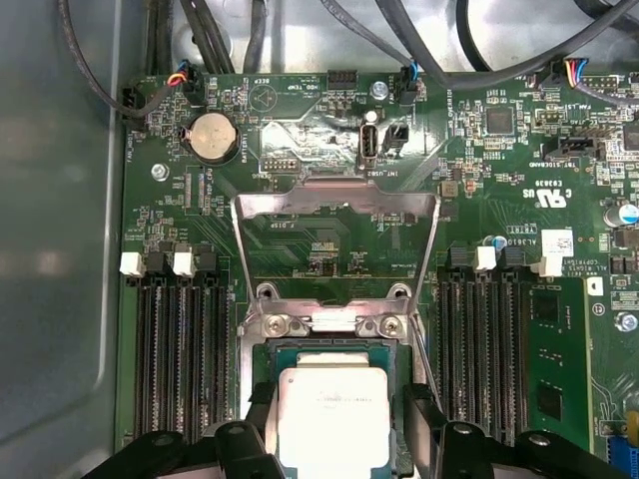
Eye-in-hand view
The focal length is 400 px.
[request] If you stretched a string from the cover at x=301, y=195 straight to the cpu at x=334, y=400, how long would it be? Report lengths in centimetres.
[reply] 8.3 centimetres
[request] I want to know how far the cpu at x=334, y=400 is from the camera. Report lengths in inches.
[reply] 6.1 inches
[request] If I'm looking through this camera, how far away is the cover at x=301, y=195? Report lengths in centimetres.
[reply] 16.5 centimetres
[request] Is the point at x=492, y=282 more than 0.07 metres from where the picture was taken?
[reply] yes
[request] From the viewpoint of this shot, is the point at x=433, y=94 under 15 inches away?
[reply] yes
